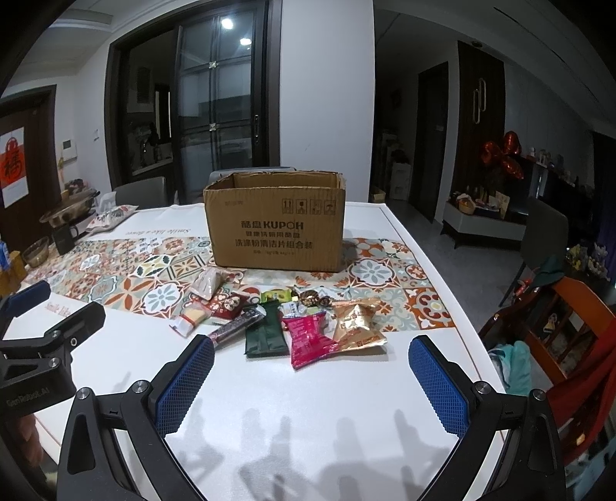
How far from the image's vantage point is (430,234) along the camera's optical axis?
7.720 feet

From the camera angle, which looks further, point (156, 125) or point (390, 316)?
point (156, 125)

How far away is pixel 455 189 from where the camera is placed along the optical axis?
2125 millimetres

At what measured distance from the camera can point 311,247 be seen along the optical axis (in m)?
0.386

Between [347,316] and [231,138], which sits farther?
[231,138]

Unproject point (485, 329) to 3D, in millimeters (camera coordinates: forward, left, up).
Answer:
(368, -346, -127)

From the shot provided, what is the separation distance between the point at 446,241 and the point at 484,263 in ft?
1.655

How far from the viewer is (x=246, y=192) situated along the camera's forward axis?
0.340m

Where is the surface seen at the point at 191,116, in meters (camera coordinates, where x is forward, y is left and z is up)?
(1.315, 0.869, 1.076)

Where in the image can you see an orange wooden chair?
[566,327]

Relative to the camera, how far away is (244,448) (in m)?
0.166

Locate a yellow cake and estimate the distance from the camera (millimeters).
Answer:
(189,318), 295 millimeters

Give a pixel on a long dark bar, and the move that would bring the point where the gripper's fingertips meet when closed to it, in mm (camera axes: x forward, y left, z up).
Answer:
(235, 327), offset (144, 94, -39)

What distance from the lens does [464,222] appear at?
1921mm

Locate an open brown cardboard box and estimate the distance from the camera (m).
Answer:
[276, 226], 0.369 m

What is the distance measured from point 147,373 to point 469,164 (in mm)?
2812

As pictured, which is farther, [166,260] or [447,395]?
[166,260]

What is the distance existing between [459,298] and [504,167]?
161.5 centimetres

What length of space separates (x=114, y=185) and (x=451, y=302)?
7.732 ft

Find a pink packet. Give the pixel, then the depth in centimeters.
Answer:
[309, 339], 25.2 centimeters

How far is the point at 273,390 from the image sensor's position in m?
0.223

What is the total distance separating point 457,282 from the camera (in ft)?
5.224
